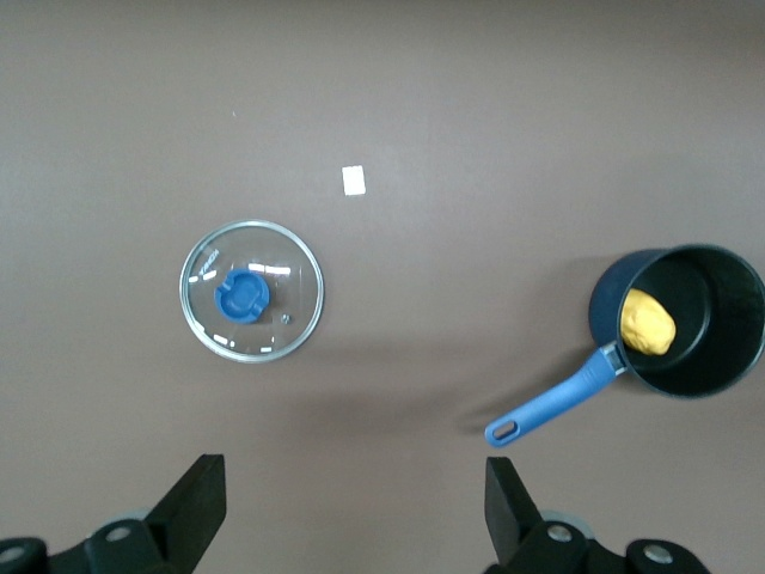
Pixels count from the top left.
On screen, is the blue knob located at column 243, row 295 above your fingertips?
yes
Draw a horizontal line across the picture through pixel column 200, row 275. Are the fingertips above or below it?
below
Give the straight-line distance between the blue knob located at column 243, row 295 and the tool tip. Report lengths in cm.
38.3
